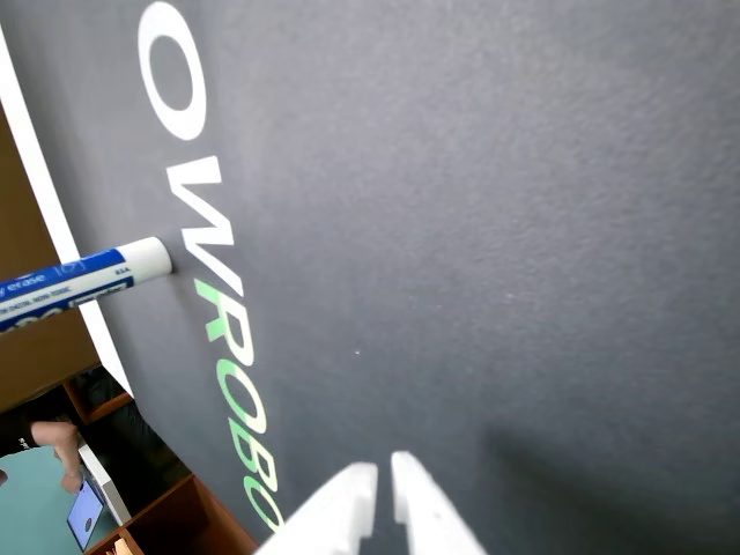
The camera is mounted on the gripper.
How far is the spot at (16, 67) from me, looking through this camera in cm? 23.2 cm
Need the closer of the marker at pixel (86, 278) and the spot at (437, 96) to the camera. The spot at (437, 96)
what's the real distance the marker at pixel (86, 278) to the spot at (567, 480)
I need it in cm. 17.6 cm
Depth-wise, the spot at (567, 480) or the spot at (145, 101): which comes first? The spot at (567, 480)
